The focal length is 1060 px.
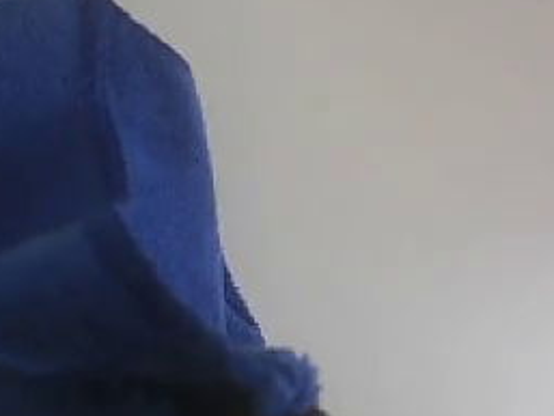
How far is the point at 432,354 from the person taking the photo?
35.8cm

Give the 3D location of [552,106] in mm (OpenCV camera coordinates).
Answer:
(101, -37, 392)

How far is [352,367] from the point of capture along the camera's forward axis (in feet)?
1.131

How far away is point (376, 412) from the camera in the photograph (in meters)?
0.347

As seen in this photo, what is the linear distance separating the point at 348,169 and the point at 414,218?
30mm

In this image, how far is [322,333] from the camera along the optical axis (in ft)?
1.120

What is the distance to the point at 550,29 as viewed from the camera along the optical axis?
0.395 meters

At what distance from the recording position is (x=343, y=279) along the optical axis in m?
0.347

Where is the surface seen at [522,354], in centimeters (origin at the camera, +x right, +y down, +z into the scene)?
(8.6, 5.1, 37.4)

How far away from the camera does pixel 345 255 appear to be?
34.8 cm

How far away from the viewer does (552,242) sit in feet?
1.263

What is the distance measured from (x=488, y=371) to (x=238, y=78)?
13.2 centimetres

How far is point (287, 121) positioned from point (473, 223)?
77mm

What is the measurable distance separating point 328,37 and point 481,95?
6.3 centimetres

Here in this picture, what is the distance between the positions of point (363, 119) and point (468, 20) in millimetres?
59

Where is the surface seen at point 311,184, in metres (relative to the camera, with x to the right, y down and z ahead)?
(0.011, -0.008, 0.345)

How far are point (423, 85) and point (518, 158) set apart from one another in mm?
46

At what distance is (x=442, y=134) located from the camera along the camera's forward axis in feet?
1.212
